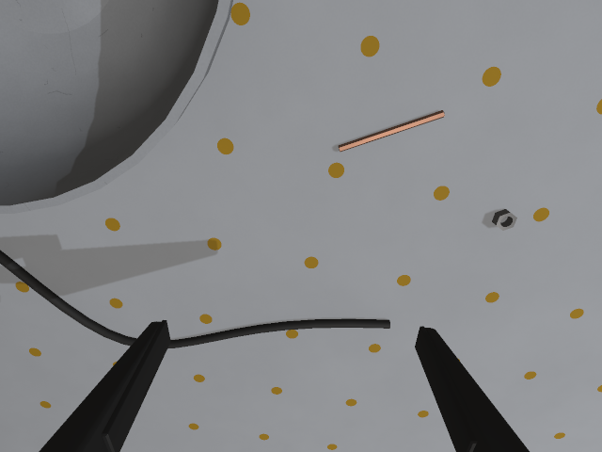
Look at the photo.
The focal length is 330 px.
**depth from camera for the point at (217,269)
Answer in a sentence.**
It's roughly 7.9 inches from the lens.

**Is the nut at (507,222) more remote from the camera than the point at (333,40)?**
yep

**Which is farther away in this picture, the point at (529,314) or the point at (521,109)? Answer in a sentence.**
The point at (529,314) is the more distant one.

